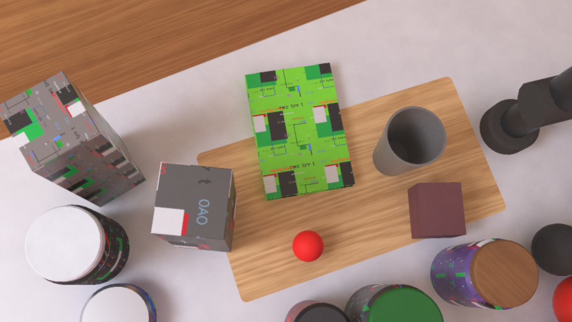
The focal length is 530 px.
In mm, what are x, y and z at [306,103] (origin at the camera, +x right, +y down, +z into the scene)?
(27, -78, 721)

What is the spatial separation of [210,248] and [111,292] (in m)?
0.129

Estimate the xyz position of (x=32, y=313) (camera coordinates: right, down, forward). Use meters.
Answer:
(-0.311, 0.187, 0.653)

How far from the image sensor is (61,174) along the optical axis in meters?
0.515

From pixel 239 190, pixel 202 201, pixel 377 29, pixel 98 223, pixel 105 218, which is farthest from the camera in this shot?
pixel 377 29

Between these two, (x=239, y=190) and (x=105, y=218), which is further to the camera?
(x=239, y=190)

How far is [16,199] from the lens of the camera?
0.682 metres

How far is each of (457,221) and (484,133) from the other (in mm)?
141

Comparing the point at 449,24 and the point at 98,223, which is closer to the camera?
the point at 98,223

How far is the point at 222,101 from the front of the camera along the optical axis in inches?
28.78

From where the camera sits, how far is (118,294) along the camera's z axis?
631mm

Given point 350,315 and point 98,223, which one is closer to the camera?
point 98,223

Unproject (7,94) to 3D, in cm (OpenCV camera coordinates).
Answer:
(-54.1, -13.0, 103.6)

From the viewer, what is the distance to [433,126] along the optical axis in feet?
2.104

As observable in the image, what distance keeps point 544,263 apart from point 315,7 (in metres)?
0.813

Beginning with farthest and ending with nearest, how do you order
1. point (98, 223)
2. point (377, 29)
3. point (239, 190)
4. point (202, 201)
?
point (377, 29), point (239, 190), point (98, 223), point (202, 201)

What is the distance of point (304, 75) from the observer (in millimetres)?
730

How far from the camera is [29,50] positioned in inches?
36.69

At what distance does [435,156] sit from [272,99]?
0.229 metres

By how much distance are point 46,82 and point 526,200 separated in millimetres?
612

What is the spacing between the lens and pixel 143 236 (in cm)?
68.3

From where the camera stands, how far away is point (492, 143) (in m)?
0.724

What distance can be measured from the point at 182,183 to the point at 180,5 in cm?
59.9
